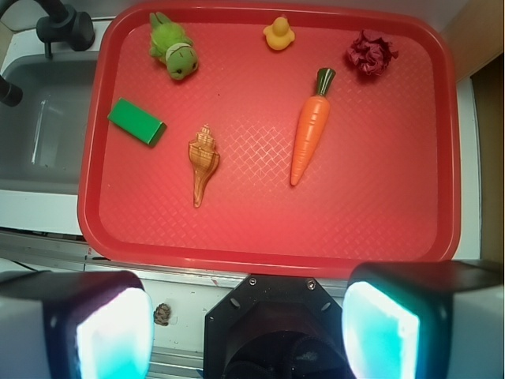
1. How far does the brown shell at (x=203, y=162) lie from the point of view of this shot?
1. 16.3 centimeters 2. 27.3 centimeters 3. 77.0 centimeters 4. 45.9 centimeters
2.
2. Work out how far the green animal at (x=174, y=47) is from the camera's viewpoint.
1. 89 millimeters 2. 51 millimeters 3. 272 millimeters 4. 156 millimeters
3.
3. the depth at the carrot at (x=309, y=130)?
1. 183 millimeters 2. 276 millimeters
2.
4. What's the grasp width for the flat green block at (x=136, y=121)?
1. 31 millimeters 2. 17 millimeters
1.
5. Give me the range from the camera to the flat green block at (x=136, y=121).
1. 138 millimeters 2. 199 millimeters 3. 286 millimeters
3.
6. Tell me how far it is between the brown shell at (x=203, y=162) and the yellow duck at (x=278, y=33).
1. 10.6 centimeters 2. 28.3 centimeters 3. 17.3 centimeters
3.
